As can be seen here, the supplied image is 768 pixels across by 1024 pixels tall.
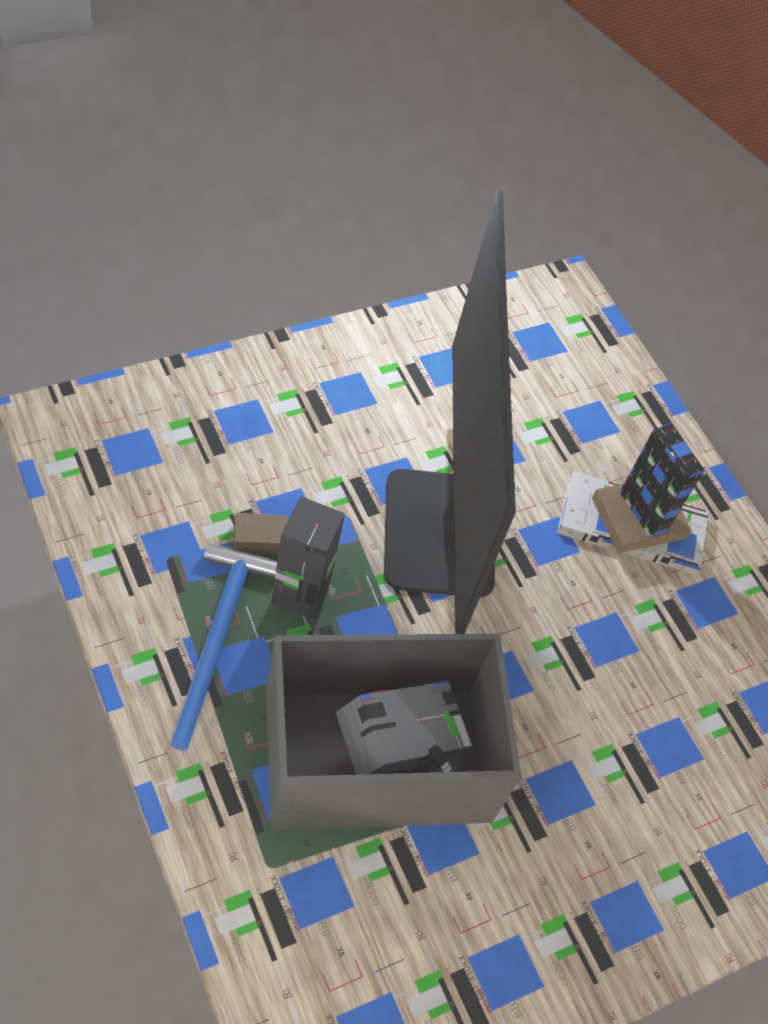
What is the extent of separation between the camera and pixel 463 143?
3.818 metres

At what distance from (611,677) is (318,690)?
0.439 m

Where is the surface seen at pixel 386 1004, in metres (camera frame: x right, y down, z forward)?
(0.003, 0.611, 1.564)

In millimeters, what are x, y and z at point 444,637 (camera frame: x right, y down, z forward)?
(80, 166, 1664)

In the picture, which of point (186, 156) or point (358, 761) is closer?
point (358, 761)

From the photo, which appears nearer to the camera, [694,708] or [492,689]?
[492,689]

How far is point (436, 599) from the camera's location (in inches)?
74.51

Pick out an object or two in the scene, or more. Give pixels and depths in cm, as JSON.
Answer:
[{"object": "box", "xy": [258, 533], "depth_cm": 187.1}]

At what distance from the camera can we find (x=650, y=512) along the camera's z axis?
1925 millimetres

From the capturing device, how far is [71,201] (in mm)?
3454

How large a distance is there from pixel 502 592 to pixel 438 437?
29.8 centimetres

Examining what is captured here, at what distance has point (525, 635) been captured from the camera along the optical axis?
6.170 ft

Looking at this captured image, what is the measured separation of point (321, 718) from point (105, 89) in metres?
2.597

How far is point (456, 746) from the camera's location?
1656mm

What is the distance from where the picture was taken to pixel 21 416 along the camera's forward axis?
1965mm

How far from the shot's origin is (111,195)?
3.488 m

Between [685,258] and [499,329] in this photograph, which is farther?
[685,258]

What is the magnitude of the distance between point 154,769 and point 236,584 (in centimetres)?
29.4
